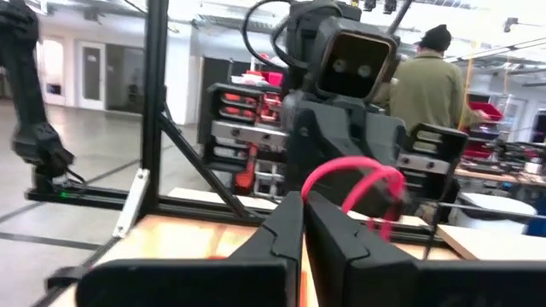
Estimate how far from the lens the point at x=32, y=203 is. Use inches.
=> 90.2 inches
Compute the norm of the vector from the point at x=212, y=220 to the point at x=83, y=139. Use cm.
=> 444.2 centimeters
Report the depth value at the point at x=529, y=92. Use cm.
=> 417.1 centimeters
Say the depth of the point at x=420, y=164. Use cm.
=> 20.2 centimeters
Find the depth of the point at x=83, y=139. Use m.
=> 4.120 meters
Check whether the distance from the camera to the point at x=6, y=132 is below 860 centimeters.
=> yes
